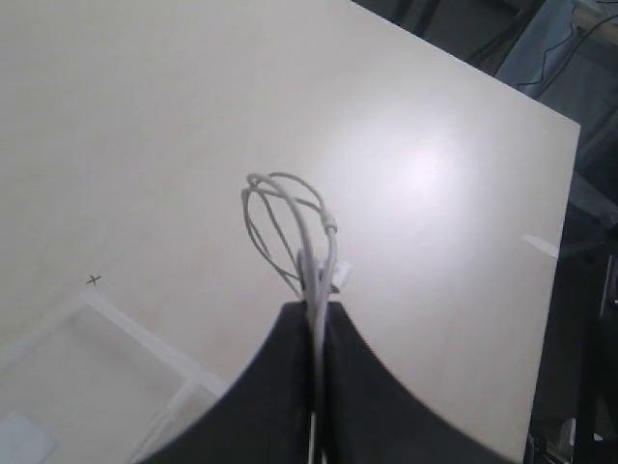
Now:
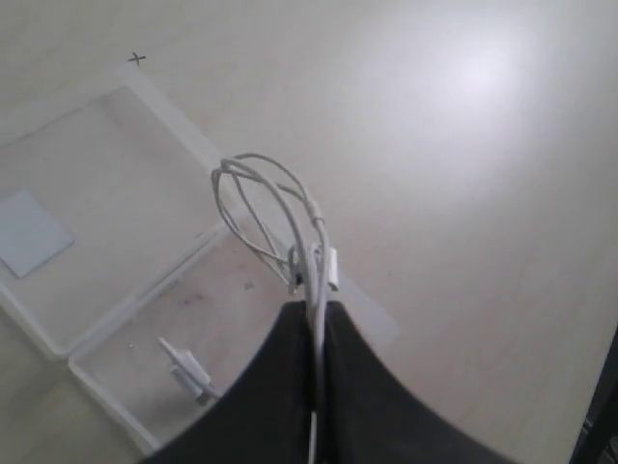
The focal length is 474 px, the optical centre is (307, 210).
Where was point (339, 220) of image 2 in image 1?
hidden
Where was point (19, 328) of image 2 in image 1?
out of view
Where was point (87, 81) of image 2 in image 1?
[56, 309]
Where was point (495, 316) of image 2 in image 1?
hidden
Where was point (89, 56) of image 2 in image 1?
[56, 288]
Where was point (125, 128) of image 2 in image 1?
[88, 339]
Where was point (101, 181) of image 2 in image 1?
[74, 389]
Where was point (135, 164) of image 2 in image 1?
[99, 368]
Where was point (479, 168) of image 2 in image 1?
[385, 295]
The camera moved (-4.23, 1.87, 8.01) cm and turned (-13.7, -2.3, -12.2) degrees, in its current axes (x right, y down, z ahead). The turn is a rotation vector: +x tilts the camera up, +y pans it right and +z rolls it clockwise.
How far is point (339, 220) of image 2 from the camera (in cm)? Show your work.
Same point in image 1: hidden, so can't triangulate
Depth ≈ 26.3 cm
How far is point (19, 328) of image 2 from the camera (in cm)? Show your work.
Same point in image 1: out of view, so can't triangulate
Depth ≈ 18.2 cm
